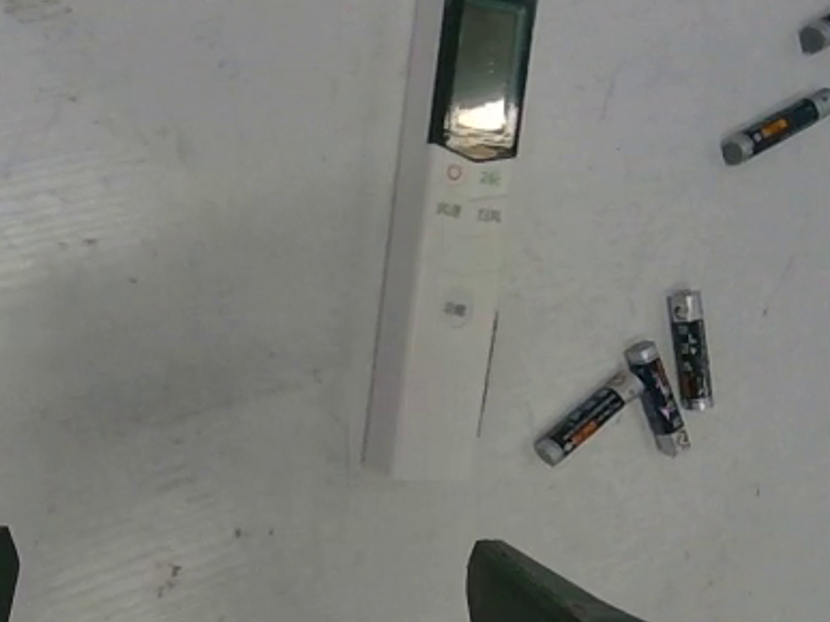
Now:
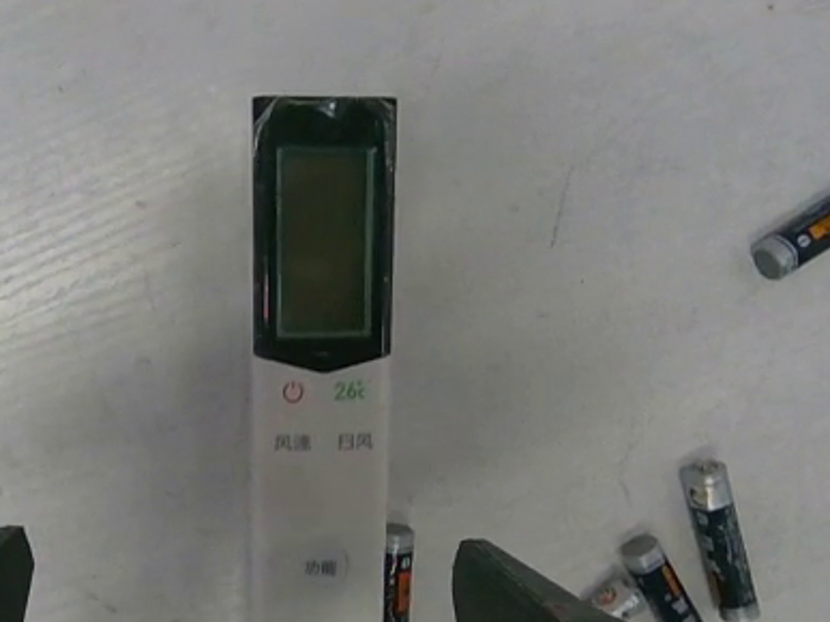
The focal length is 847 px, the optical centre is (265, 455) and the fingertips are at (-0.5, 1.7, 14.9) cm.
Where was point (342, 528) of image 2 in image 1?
[472, 281]
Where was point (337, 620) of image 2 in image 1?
[461, 353]
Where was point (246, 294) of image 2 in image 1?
[399, 118]
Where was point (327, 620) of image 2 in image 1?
[454, 352]
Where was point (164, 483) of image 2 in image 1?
[326, 254]
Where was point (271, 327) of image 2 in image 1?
[446, 123]
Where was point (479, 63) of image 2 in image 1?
out of view
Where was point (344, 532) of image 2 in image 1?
[473, 285]
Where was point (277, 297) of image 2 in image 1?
[452, 103]
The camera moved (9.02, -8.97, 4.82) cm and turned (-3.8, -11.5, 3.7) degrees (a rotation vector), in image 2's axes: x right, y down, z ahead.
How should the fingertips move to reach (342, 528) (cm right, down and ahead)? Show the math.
Same point in image 1: (472, 281)
Lens distortion: small
Without the rotation = (472, 281) rotated by (3.8, 11.5, -3.7) degrees = (655, 186)
Parallax in y = 186 - 528 = -342 px
Pixels from centre = 186 - 455 = -269 px
Depth = (focal length * move down - pixels from centre * move ahead) / parallax = (847 * (-8.97) - (-269) * 4.82) / (-342) = (-7597.59 - (-1296.58)) / (-342) = -6301.01 / (-342) = 18.4 cm
Right of the camera = (x - centre x) * depth / focal length = (342 - 265) * 18.4 / 847 = 1.7 cm
Down from the camera = (y - centre y) * depth / focal length = (528 - 455) * 18.4 / 847 = 1.6 cm
From the fingertips = (right, down, depth) - fingertips = (1.7, 1.6, 18.4) - (-0.5, 1.7, 14.9) = (2.2, -0.1, 3.5) cm
Between the fingers? no
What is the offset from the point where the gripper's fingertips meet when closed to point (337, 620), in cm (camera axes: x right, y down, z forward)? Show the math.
Same point in image 1: (461, 353)
Lens distortion: small
Without the rotation = (461, 353) rotated by (3.8, 11.5, -3.7) degrees = (645, 267)
Parallax in y = 267 - 620 = -353 px
Pixels from centre = 267 - 455 = -188 px
Depth = (focal length * move down - pixels from centre * move ahead) / parallax = (847 * (-8.97) - (-188) * 4.82) / (-353) = (-7597.59 - (-906.16)) / (-353) = -6691.43 / (-353) = 19.0 cm
Right of the camera = (x - centre x) * depth / focal length = (337 - 265) * 19.0 / 847 = 1.6 cm
Down from the camera = (y - centre y) * depth / focal length = (620 - 455) * 19.0 / 847 = 3.7 cm
From the fingertips = (right, down, depth) - fingertips = (1.6, 3.7, 19.0) - (-0.5, 1.7, 14.9) = (2.1, 2.0, 4.1) cm
Between the fingers? no
